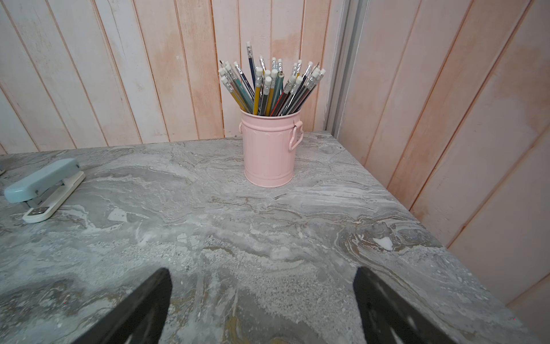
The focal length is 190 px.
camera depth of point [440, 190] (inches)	10.9
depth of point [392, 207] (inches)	11.5
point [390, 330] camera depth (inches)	3.0
